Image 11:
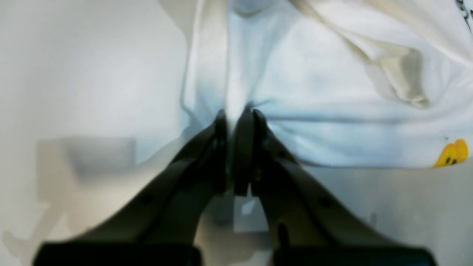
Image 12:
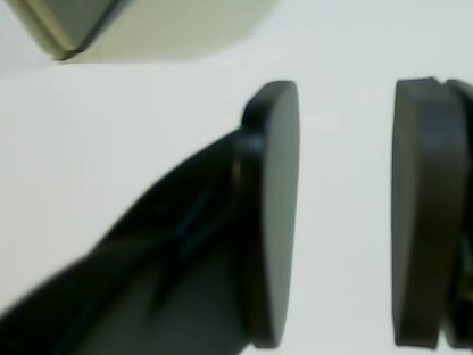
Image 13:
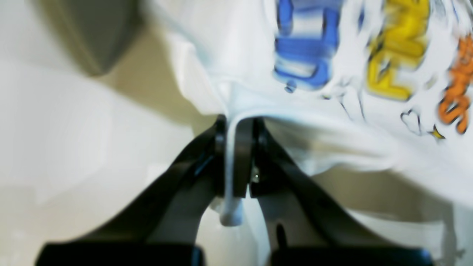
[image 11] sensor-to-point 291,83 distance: 124 millimeters
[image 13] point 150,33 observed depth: 288 millimeters
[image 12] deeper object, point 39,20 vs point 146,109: Point 39,20
